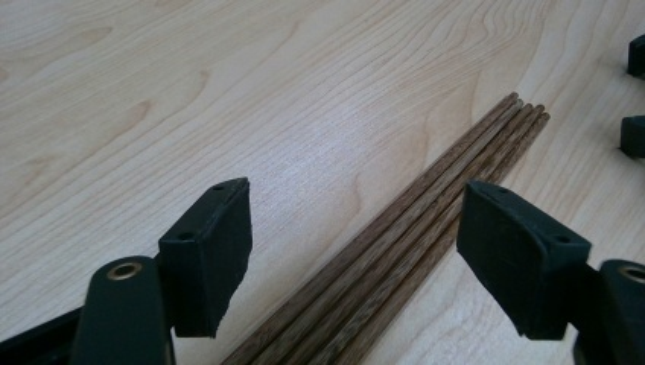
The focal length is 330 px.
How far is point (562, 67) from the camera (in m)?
0.206
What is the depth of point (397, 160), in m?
0.161
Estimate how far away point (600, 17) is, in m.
0.235
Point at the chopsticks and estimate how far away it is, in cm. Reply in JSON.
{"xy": [426, 206], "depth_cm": 14.7}
